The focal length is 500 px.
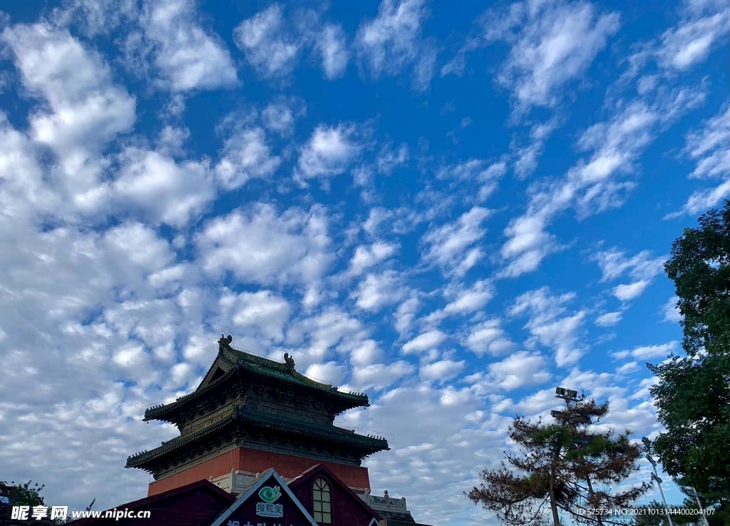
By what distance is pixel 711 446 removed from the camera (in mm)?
18641

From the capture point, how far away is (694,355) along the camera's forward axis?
2133 cm

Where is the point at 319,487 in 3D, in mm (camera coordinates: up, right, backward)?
(-9989, -2020, -22484)

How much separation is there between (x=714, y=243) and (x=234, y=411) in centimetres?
2395

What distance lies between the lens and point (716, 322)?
19.2 meters

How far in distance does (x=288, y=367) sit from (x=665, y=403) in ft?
75.1

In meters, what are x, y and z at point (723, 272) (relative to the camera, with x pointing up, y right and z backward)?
(-0.38, 14.74, -20.73)

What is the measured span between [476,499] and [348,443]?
8.04 m

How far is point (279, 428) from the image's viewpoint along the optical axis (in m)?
27.5

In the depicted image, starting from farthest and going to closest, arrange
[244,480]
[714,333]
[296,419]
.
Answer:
[296,419]
[244,480]
[714,333]

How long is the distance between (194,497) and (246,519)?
217 centimetres

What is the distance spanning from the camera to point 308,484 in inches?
863

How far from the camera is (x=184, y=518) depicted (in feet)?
57.7

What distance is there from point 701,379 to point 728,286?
449cm

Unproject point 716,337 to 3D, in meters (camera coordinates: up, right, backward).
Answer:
(-2.95, 13.83, -19.84)

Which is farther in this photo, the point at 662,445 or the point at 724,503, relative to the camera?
the point at 724,503

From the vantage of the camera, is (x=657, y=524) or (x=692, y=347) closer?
(x=692, y=347)

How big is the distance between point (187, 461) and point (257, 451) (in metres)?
6.17

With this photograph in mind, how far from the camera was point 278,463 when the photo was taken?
90.1 ft

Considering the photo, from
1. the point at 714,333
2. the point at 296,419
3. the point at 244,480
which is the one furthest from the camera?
the point at 296,419

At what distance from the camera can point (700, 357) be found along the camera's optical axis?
21.2 metres

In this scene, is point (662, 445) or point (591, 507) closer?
point (662, 445)

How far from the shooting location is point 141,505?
16.7 meters
